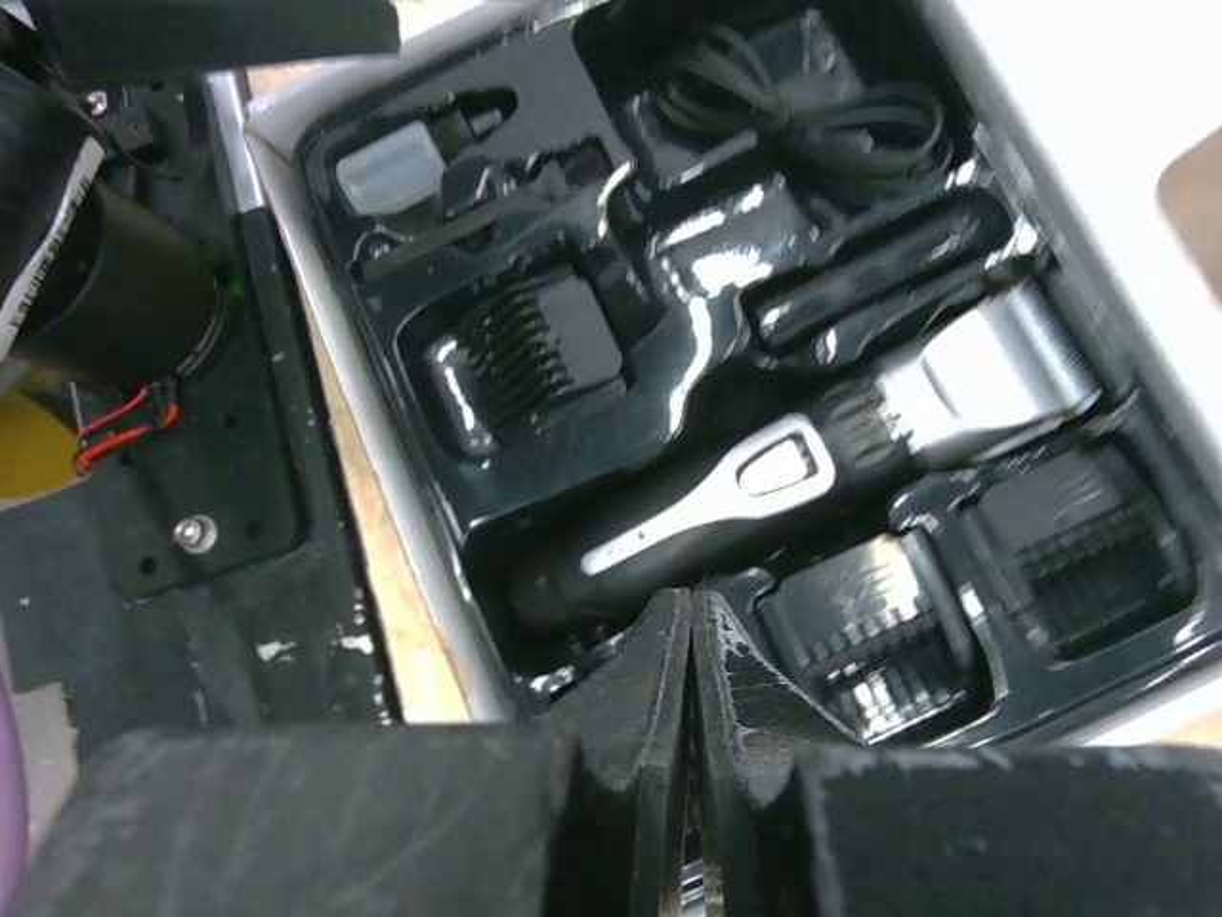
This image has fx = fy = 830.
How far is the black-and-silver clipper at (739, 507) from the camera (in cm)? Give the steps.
True size: about 17.7 cm
Endpoints: (521, 620), (1068, 339)
Apparent size = sqrt((1068 - 521)^2 + (620 - 339)^2) = 615 px
Distance from the camera = focal length * true size / apparent size = 830 * 17.7 / 615 = 23.9 cm
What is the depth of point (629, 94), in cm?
27.5
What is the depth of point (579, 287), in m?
0.25
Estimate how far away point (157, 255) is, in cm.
25.8
